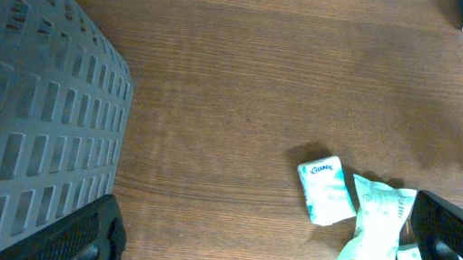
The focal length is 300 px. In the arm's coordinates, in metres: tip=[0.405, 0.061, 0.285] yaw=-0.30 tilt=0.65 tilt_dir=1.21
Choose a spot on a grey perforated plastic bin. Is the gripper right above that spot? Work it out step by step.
Grey perforated plastic bin: pixel (54, 83)
Spot straight below the gripper: (258, 174)
Gap right in the image ≈ -0.152 m
Gap up in the image ≈ 0.070 m
Image right, in the arm's axes = (cos(yaw), sin(yaw)) = (cos(-0.30), sin(-0.30)) = (0.955, -0.296)
Image up, in the arm's axes = (-sin(yaw), cos(yaw)) = (0.296, 0.955)
Move = gap right × image right + gap up × image up = -0.152 × (0.955, -0.296) + 0.070 × (0.296, 0.955) = (-0.124, 0.112) m
New position = tip + move = (0.405, 0.061) + (-0.124, 0.112) = (0.281, 0.173) m
Distance to move = √((-0.124)² + 0.112²) = 0.167 m
Lined up (within 0.02 m)? 0.167 ≥ 0.02, so no
